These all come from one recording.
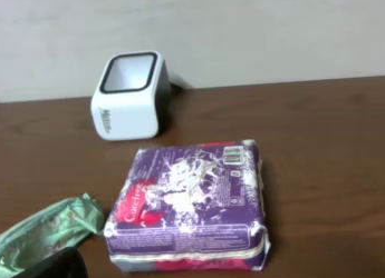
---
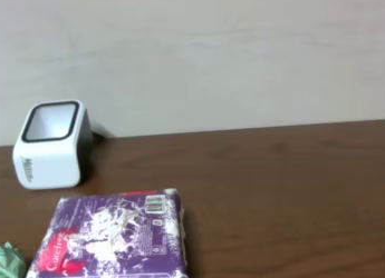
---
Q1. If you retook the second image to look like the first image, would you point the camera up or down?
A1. down

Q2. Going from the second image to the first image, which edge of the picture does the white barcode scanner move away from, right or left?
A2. left

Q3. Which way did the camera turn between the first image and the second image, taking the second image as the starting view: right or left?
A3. left

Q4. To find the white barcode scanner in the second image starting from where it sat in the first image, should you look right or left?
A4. left

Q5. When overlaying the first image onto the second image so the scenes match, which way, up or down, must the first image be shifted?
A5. down

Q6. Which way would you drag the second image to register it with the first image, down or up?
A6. up

